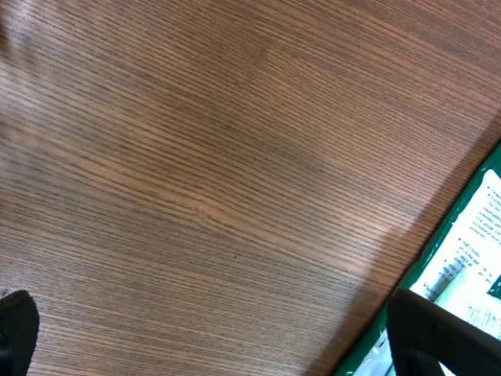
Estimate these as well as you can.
Depth-wise, along the approach, the packet at (492,224) lies in front of the fingers by 97 mm.
Compared with the fingertips, the packet at (492,224) sits off to the side by 164 mm to the right.
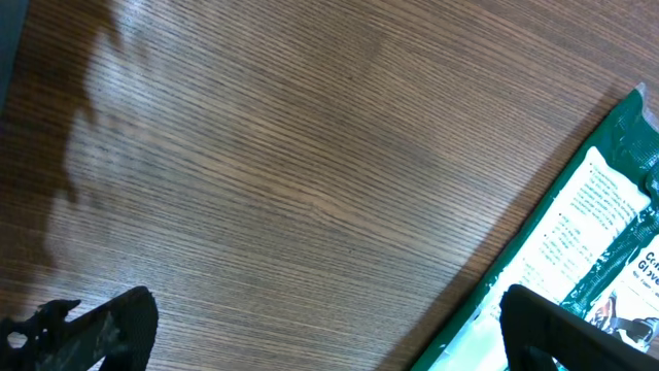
Depth-wise, along the approach, the pale green packet at (561,251) lies in front of the fingers by 100 mm.
Compared with the fingertips, the pale green packet at (561,251) sits off to the side by 147 mm to the right.
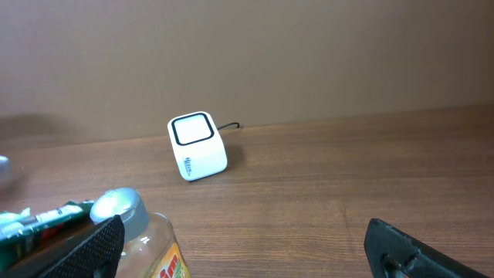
Depth-wise, along the approach, the silver cap at (120,201) lies in front of the fingers by 56 mm.
Compared with the fingertips, the white scanner at (197,146) sits off to the side by 86 mm to the left.
